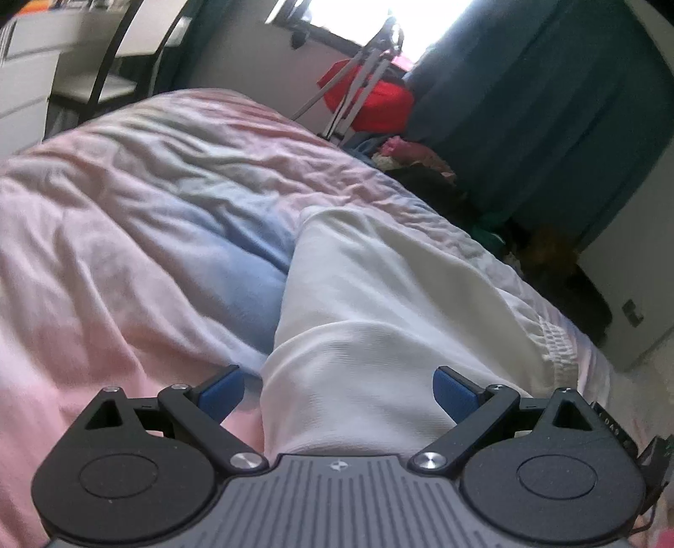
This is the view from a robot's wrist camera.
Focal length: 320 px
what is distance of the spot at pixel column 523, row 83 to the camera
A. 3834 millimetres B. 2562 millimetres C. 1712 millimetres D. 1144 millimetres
D.
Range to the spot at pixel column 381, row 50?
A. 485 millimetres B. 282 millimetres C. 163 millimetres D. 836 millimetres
D.
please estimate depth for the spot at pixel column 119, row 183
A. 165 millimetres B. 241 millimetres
B.
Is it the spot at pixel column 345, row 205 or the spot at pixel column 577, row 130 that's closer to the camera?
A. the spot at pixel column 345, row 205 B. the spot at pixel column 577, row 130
A.
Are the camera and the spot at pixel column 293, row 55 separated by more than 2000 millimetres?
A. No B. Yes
A.
